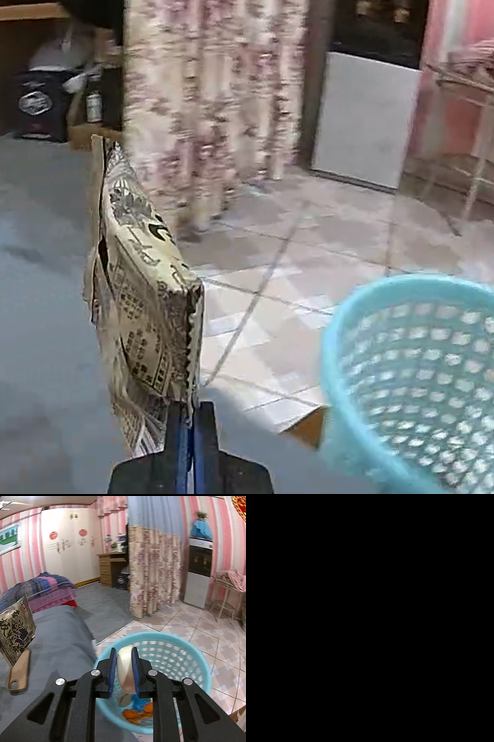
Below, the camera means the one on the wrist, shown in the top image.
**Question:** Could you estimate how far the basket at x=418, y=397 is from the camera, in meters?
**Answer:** ~0.479 meters

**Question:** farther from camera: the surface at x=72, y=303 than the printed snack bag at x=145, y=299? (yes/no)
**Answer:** yes

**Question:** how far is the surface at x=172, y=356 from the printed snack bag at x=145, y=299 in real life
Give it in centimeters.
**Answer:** ~1.5 centimeters

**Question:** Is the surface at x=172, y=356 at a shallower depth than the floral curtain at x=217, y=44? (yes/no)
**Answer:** yes

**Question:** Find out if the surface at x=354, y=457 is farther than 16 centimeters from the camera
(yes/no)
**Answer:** yes

